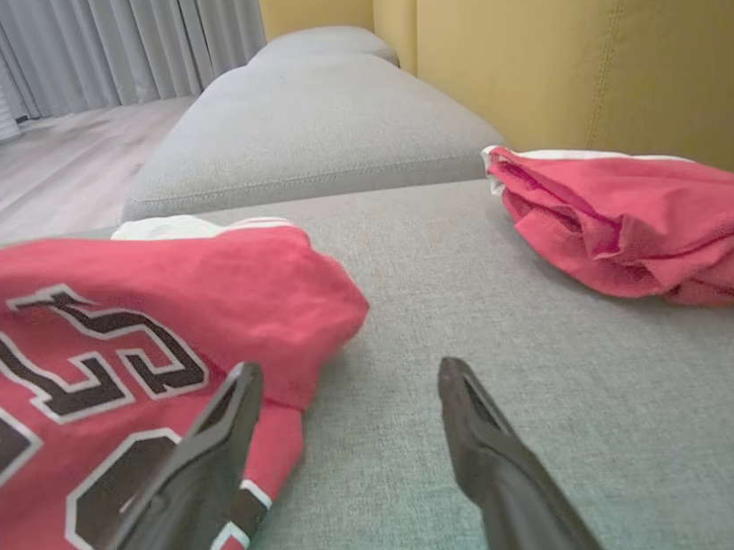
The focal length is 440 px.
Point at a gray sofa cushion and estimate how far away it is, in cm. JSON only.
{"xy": [326, 125], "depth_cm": 61.3}
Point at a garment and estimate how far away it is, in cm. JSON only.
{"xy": [3, 399], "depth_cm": 13.5}
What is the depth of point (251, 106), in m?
0.740
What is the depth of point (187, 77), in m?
3.174
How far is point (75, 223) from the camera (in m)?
1.428
